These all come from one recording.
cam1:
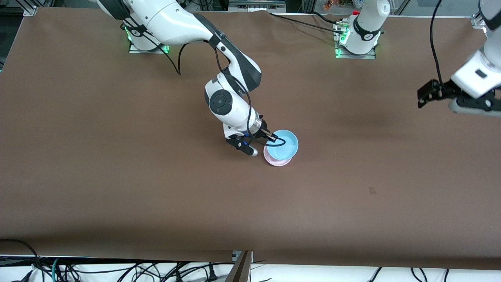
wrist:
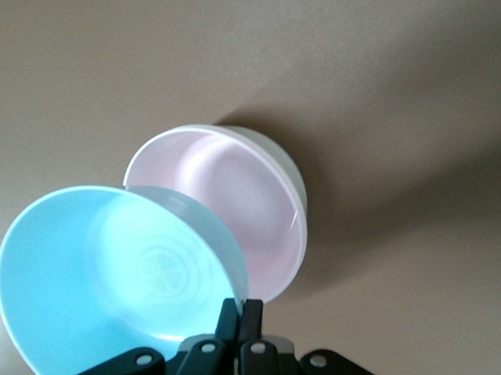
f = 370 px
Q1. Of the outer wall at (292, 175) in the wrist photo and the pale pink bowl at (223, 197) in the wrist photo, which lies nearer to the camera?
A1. outer wall

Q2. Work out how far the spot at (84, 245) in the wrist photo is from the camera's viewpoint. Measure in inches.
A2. 7.6

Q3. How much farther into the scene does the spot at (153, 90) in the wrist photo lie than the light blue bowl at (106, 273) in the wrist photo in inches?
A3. 2.3

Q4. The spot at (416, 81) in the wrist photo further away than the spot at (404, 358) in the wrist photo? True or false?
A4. False.

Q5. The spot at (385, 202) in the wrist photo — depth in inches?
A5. 8.7

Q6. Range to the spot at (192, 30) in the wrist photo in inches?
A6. 9.1

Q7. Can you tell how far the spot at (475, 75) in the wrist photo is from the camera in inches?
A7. 7.1

